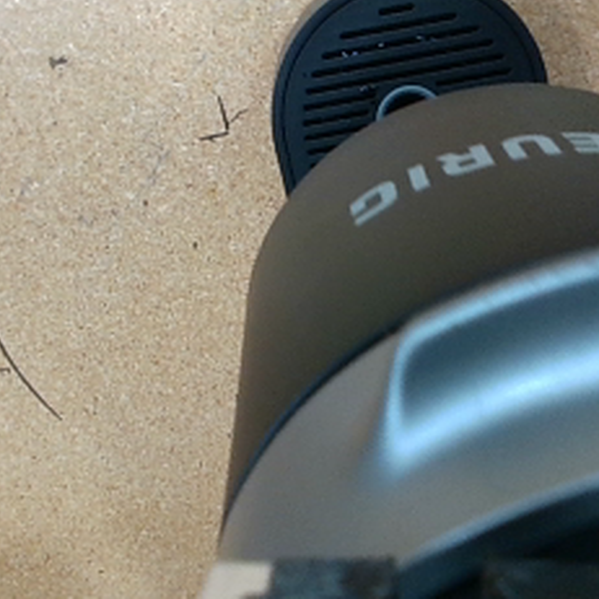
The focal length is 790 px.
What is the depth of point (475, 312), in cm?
10.4
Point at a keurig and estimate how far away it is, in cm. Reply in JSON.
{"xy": [481, 289], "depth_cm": 10.4}
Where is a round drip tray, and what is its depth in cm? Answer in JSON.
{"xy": [405, 66], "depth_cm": 32.9}
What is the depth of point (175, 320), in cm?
41.5
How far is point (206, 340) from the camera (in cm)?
42.2
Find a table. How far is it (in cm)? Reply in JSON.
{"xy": [79, 263], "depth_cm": 39.6}
